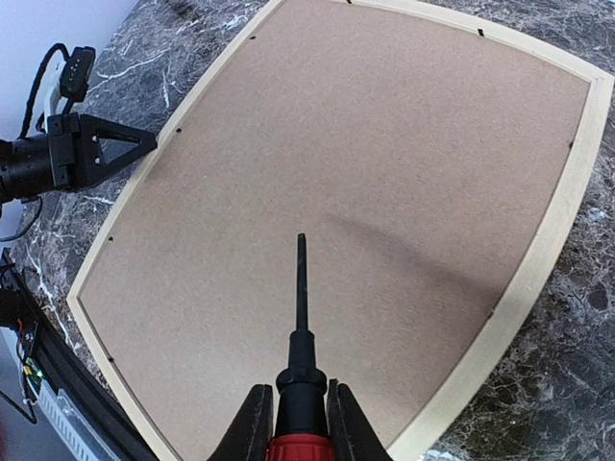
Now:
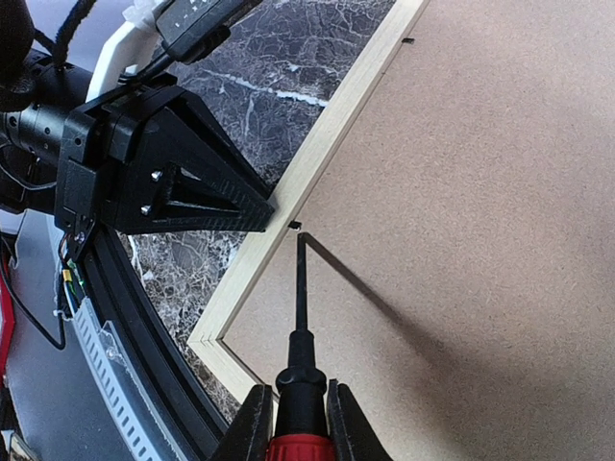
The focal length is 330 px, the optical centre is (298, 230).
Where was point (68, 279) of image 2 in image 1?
[29, 372]
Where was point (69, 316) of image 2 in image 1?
[35, 400]
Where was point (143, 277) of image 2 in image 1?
[74, 348]
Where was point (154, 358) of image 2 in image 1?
[91, 400]
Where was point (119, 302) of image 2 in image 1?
[64, 372]
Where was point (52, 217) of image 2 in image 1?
[7, 332]
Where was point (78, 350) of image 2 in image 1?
[46, 422]
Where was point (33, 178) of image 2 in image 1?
out of view
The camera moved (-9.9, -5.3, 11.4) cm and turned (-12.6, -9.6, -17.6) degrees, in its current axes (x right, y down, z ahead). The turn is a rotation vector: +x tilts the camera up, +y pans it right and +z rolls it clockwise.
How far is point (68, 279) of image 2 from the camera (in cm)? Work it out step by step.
Match in image 1: (29, 372)
Lens distortion: too large to triangulate
Depth ≈ 32.9 cm
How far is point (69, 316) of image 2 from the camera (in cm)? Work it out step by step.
Match in image 1: (35, 400)
Lens distortion: too large to triangulate
Depth ≈ 31.9 cm
